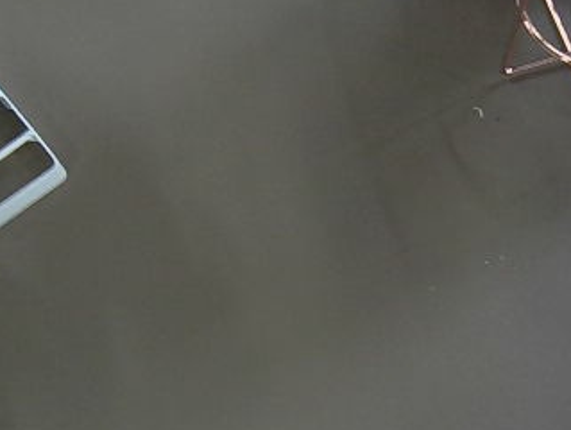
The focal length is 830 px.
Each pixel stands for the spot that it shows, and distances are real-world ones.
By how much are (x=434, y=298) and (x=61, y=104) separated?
8.92 inches

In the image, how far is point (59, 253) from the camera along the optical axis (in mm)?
439

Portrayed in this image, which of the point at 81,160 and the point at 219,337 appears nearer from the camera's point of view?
the point at 219,337

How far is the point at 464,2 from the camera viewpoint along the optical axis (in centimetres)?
47.7

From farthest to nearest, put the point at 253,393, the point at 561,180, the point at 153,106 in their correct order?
1. the point at 153,106
2. the point at 561,180
3. the point at 253,393

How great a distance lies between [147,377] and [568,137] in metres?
0.255

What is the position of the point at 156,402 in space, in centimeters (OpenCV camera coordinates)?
(-6.3, 9.2, 40.9)

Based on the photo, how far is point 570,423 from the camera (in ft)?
1.288

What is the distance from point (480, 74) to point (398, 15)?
58 mm

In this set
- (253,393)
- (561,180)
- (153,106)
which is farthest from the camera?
(153,106)

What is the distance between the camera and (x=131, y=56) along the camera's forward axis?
0.477 m

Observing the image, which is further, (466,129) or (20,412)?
(466,129)

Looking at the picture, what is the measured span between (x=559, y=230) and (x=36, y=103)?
0.289m

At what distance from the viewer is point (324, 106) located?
1.507ft

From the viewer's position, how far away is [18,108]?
1.538 feet

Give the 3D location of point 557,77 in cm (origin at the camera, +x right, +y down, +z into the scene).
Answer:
(15.1, -7.6, 45.8)

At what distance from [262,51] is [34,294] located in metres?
0.179

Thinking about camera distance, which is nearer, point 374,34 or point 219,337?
point 219,337

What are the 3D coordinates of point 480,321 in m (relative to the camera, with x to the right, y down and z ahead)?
(0.099, 0.054, 0.412)

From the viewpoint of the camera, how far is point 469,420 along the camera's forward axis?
395mm

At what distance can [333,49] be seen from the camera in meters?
0.471

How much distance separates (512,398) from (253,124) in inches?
7.82

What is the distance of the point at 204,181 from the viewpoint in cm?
44.8
